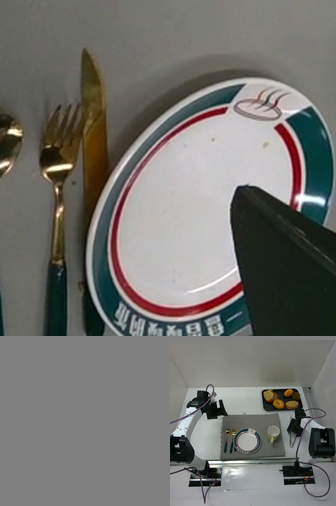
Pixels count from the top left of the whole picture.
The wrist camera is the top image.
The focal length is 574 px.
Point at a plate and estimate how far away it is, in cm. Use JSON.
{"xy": [192, 211], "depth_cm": 38.6}
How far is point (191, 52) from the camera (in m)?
0.344
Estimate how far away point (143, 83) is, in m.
0.337
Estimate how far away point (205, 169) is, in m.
0.379
